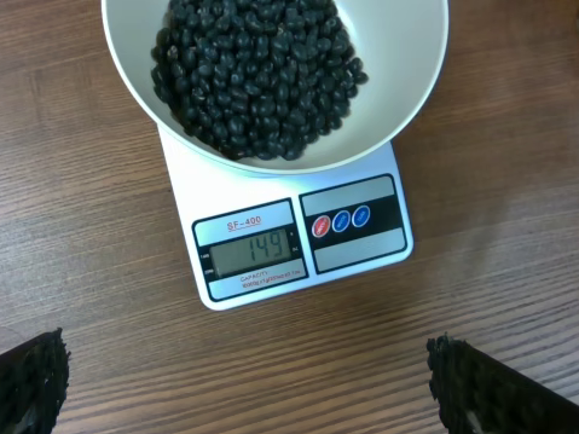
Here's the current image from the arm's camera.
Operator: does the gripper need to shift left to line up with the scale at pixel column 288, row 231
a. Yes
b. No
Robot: b
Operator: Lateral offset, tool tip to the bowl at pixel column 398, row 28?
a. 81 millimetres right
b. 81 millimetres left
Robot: a
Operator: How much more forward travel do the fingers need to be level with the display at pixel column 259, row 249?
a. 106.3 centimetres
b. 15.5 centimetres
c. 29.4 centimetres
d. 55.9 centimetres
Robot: b
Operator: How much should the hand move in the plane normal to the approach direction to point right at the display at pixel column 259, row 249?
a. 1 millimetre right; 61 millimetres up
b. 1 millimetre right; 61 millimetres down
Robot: b
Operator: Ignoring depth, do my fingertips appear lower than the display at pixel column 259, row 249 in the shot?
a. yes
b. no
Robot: a
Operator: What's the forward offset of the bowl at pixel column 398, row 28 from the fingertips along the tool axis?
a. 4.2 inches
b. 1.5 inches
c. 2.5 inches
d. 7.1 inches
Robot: d
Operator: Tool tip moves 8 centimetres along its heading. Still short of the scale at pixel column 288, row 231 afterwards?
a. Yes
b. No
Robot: a
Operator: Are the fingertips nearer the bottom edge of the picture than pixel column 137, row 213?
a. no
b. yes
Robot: b
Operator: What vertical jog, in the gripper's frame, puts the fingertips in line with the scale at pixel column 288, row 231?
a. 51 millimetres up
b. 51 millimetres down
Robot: b
